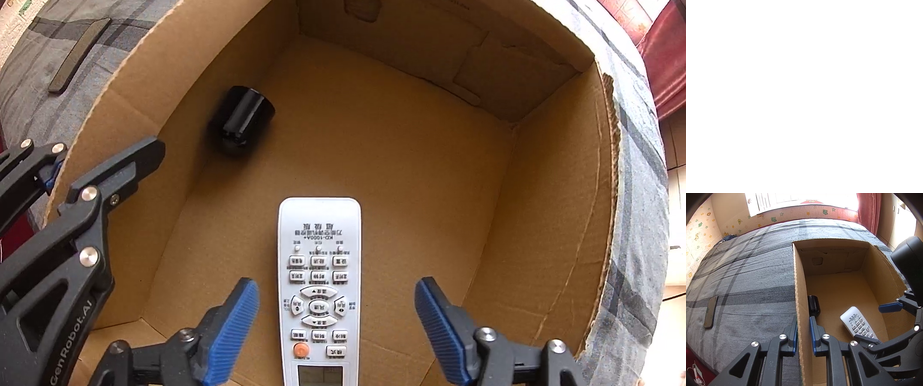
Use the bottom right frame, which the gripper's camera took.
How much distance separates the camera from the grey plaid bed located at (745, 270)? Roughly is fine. It's 335 millimeters away.
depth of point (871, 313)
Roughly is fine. I'd estimate 183 millimeters.
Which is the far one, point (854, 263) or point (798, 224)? Point (798, 224) is further away.
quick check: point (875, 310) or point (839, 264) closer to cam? The nearer one is point (875, 310).
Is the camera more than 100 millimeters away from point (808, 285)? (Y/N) Y
